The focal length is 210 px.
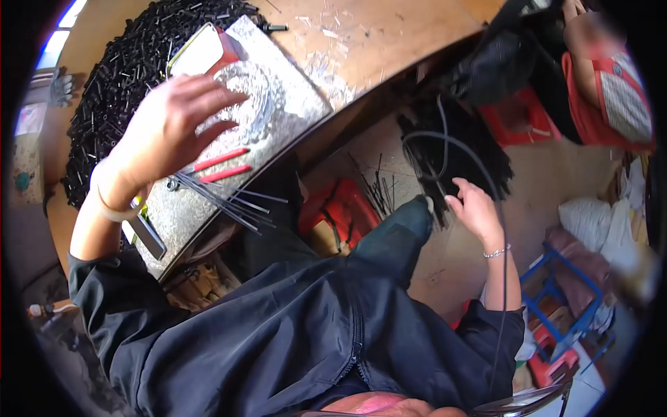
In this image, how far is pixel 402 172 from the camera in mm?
1034

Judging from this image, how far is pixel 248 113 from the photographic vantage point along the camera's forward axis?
0.887 feet

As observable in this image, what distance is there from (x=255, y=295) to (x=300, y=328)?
0.074 meters

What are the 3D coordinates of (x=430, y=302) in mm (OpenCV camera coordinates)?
(643, 681, 1251)

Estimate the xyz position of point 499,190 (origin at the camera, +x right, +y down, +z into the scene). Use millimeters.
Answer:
(964, -72, 999)

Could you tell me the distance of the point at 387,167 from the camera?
1040 mm

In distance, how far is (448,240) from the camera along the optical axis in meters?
1.119

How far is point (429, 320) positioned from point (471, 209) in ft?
0.661

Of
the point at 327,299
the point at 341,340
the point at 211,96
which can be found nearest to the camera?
the point at 211,96

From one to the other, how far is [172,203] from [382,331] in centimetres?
43.6

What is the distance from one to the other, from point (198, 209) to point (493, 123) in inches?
46.97

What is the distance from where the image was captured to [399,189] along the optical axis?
1066 millimetres

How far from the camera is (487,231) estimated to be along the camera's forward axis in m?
0.297

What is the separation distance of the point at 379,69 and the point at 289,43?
0.501ft

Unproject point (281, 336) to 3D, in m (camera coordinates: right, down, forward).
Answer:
(-0.054, 0.130, 0.174)

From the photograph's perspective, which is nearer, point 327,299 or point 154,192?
point 327,299

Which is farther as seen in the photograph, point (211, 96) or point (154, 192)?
point (154, 192)

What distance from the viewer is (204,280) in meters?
1.189

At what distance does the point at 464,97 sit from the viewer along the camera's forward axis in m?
0.289

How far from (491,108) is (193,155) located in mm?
1101

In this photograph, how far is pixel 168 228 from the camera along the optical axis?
1.180 feet

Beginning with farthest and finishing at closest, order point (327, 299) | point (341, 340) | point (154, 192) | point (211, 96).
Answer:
point (154, 192), point (327, 299), point (341, 340), point (211, 96)
